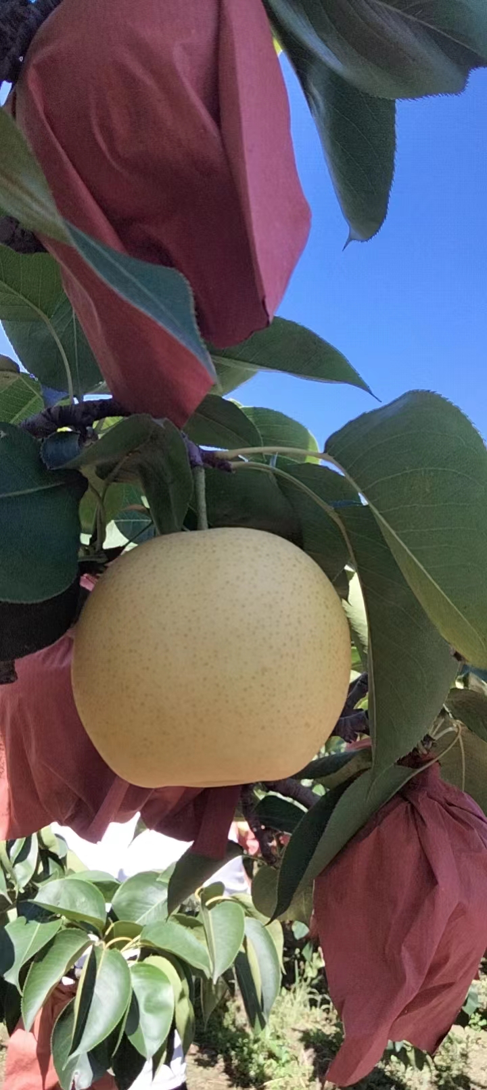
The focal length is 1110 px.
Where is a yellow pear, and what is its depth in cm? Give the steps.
Location: (212, 660)
Edge pixels: (76, 706), (344, 614)
Span in pixels = sqrt((344 - 76)^2 + (706 - 614)^2) = 283 px
Real span ≈ 8.7 cm
Distance from the camera = focal length * real span / span in pixels = 1110 * 8.7 / 283 = 34.1 cm
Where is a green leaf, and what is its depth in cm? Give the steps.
Location: (396, 646)
Edge pixels: (365, 507), (413, 747)
Span in pixels = sqrt((413 - 365)^2 + (747 - 507)^2) = 245 px
Real span ≈ 9.1 cm
Distance from the camera = focal length * real span / span in pixels = 1110 * 9.1 / 245 = 41.2 cm
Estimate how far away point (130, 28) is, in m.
0.340
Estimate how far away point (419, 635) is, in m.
0.414
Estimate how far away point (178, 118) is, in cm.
33.7
